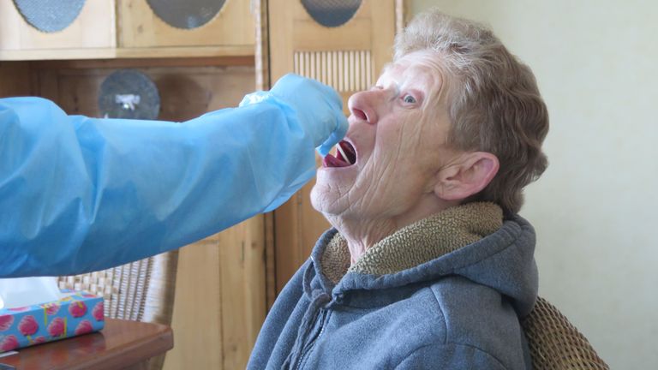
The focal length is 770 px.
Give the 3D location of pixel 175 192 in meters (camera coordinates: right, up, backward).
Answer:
(-0.17, -0.01, -0.84)

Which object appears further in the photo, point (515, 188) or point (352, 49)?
point (352, 49)

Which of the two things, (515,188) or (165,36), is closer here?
(515,188)

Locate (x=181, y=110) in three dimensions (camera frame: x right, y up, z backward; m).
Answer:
(-0.63, 0.32, -3.31)

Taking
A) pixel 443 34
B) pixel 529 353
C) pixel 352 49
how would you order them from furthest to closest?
pixel 352 49
pixel 443 34
pixel 529 353

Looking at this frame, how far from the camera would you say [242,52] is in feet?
9.30

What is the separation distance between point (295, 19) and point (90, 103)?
1305 mm

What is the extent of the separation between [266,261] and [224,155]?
76.7 inches

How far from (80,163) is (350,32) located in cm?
193

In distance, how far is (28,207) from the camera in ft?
2.48

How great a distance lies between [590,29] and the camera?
107 inches

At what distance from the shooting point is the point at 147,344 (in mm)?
1295

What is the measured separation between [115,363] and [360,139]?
53 cm

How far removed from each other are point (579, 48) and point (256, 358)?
1.91 m

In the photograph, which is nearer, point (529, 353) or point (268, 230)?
point (529, 353)

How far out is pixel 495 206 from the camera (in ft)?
3.90

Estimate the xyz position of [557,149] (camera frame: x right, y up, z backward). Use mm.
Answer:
(828, 129, -2793)

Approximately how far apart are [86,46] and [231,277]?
3.41 ft

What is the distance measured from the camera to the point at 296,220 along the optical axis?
8.99 ft

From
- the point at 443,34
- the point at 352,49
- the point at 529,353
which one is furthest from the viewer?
the point at 352,49

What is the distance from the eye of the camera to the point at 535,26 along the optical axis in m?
2.79

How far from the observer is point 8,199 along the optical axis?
744 mm

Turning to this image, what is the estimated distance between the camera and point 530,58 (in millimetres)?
2799
